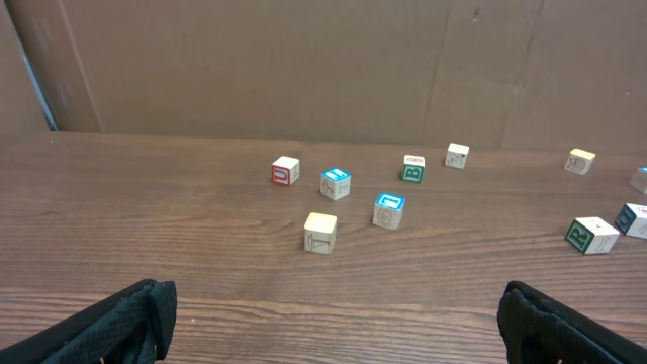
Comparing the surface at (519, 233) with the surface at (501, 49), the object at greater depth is the surface at (501, 49).
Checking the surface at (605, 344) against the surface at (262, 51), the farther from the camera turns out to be the surface at (262, 51).
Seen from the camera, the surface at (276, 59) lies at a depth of 0.574 metres.
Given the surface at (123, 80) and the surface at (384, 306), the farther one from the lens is the surface at (123, 80).
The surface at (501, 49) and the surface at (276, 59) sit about 0.380 metres from each other.
